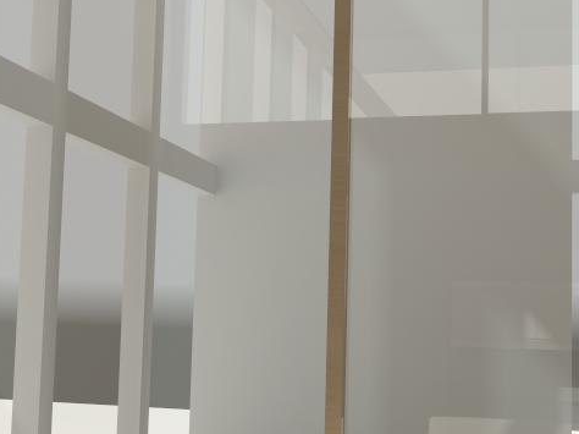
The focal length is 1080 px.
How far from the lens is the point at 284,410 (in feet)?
10.6

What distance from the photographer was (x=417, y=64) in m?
3.21

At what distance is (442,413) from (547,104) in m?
0.92

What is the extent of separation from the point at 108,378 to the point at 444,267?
1100mm

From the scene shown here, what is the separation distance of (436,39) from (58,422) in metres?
1.66

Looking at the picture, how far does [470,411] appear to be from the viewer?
3.06m

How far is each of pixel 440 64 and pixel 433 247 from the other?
0.54 meters

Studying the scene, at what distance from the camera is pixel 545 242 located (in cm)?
306

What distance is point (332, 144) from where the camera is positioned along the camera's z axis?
3246mm

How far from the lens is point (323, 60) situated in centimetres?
331

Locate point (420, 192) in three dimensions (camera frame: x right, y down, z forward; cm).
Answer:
(38, -7, 317)

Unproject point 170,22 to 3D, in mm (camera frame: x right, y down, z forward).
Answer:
(-381, -621, 3453)

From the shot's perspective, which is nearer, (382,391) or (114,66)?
(382,391)

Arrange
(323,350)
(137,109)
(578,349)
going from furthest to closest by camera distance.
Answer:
(137,109) > (323,350) > (578,349)

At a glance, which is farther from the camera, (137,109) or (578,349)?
(137,109)

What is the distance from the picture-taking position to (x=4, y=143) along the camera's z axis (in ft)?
11.7

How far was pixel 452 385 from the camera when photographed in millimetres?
3080

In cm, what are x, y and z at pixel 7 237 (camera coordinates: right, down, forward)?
(-92, 7, 351)

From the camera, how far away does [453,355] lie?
3.09 m

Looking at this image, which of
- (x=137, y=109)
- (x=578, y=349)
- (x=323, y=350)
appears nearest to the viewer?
(x=578, y=349)

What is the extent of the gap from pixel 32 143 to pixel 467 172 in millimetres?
1414

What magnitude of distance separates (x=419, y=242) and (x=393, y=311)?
0.21 metres

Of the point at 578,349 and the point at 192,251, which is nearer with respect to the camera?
the point at 578,349
